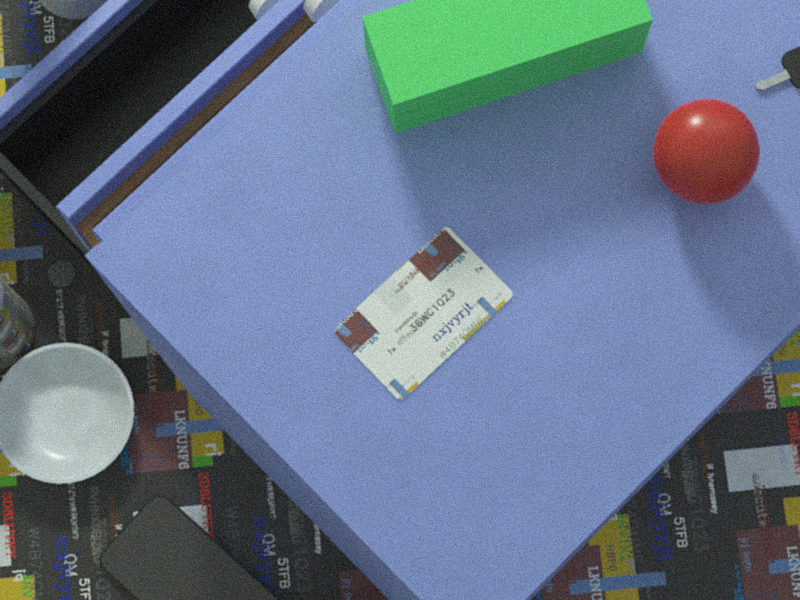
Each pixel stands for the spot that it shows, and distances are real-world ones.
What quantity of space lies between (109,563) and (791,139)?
26.46 inches

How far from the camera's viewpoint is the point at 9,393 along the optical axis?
1474 millimetres

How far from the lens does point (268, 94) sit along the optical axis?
105.3 cm

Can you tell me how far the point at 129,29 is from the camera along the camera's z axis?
1465mm

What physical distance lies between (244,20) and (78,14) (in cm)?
13.8

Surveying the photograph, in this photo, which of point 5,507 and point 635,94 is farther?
point 5,507

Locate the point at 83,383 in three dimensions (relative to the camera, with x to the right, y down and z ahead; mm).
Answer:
(-251, 66, 1491)

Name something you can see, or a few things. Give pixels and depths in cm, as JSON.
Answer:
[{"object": "coin", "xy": [61, 274], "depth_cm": 151.2}, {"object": "ball", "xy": [706, 151], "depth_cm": 98.4}]

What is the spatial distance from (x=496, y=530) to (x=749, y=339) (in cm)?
17.2

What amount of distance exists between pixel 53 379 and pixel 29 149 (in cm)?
18.3

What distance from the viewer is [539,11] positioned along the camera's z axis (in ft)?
3.303

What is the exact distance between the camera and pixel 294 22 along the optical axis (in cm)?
121.3

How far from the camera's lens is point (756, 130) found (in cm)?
104.4

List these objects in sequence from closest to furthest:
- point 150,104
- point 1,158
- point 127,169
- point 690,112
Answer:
point 690,112
point 127,169
point 1,158
point 150,104

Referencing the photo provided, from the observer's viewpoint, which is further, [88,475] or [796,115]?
[88,475]

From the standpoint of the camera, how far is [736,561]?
1457mm

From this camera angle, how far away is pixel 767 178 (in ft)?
3.405

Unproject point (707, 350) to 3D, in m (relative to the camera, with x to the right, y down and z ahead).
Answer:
(0.166, 0.027, 1.018)
